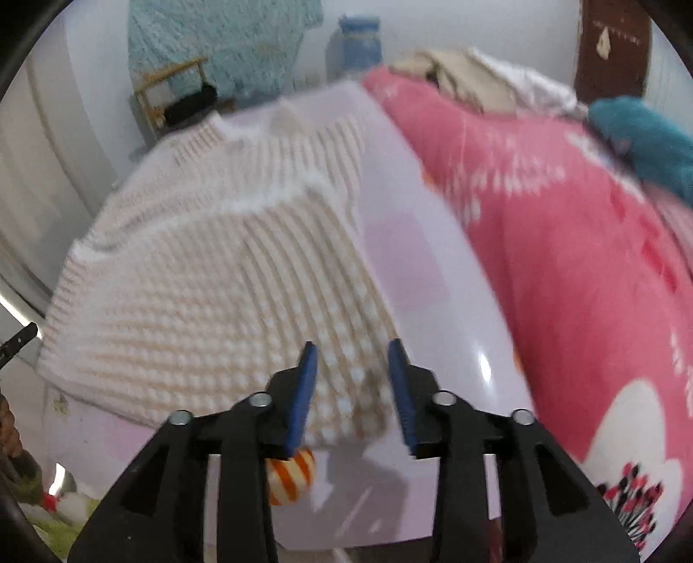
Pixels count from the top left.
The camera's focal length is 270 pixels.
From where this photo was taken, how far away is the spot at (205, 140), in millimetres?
334 mm from the camera.

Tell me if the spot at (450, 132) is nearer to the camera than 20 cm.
nope

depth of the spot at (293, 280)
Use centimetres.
Depth: 17.5 cm.

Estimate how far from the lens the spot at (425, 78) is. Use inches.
Its depth is about 16.6 in.

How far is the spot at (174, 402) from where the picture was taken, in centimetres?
I'd say 13.4 cm.

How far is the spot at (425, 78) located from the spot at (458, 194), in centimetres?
Best guess: 38.0 cm.

